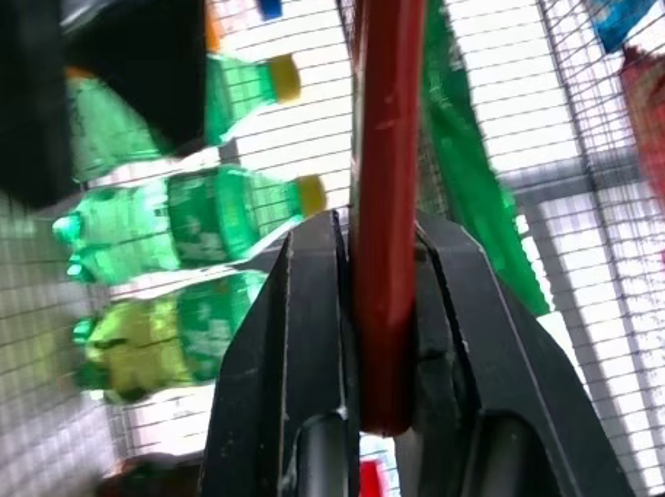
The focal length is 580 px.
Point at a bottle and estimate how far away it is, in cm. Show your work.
Location: (146, 346)
Opposite edges: (162, 295), (185, 385)
Apparent size = √((185 - 162)² + (385 - 295)²) = 93 px
Physical size ≈ 5.1 cm
Distance = focal length · physical size / apparent size = 580 · 5.1 / 93 = 31.8 cm
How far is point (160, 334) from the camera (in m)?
0.307
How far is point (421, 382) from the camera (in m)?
0.062
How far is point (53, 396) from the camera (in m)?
0.284
